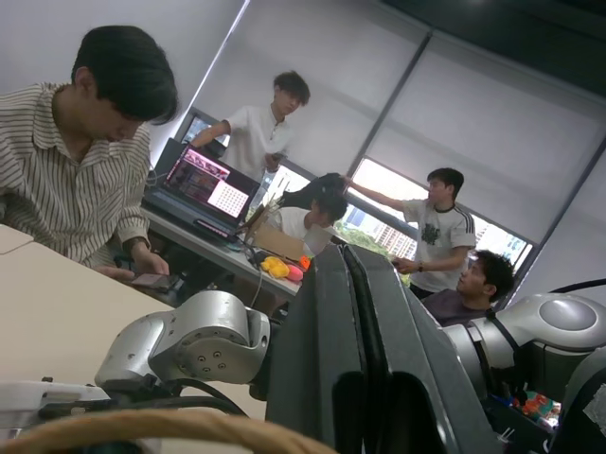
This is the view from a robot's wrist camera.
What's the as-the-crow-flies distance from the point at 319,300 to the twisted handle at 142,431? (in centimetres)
That's roughly 3.5 cm.
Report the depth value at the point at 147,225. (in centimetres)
Depth: 111.9 cm.
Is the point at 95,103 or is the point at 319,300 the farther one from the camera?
The point at 95,103 is the farther one.
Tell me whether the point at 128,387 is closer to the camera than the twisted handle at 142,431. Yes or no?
no
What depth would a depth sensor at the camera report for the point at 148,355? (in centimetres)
About 29.3 cm.
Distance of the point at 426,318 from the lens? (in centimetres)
About 7.0 cm.
